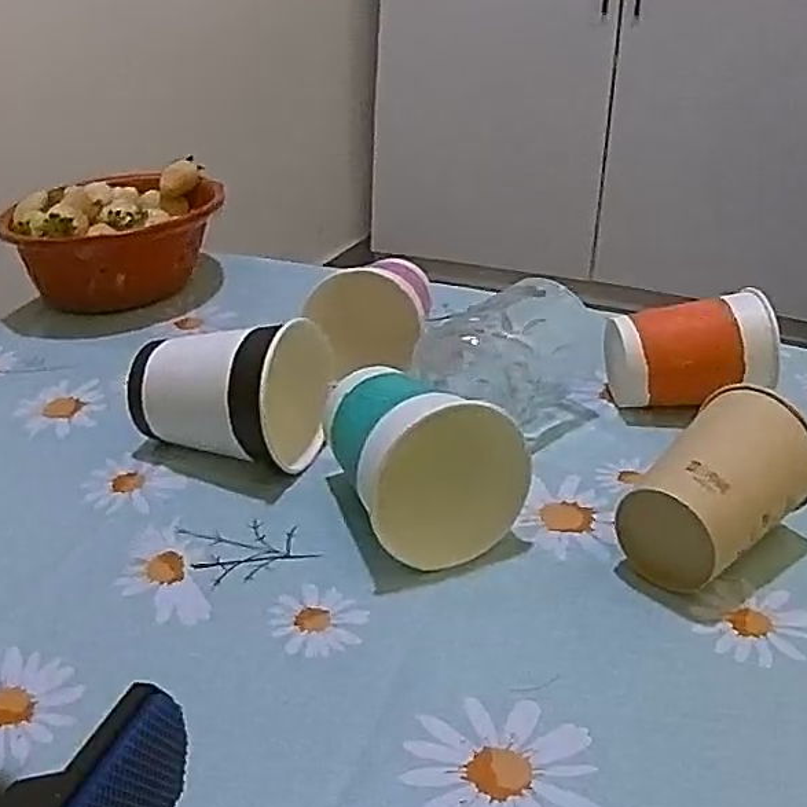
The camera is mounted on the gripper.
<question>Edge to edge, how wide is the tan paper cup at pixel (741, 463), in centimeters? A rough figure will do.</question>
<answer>6 cm.</answer>
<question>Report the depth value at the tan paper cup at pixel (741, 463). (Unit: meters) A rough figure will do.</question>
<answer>0.35 m.</answer>
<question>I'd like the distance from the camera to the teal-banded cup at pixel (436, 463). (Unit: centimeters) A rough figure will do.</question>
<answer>34 cm.</answer>
